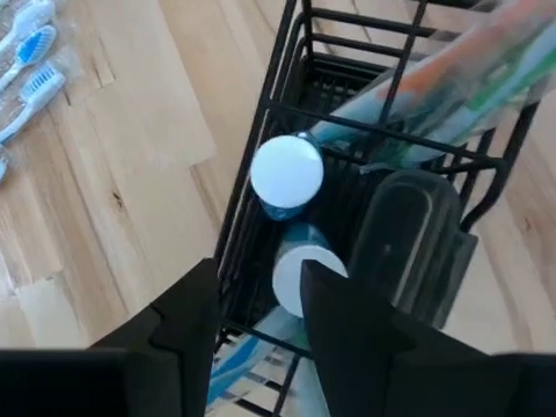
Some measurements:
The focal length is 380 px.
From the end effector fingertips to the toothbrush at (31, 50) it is 223 millimeters.
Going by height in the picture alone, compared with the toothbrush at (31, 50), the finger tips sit lower.
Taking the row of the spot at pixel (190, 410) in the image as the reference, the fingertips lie above it.
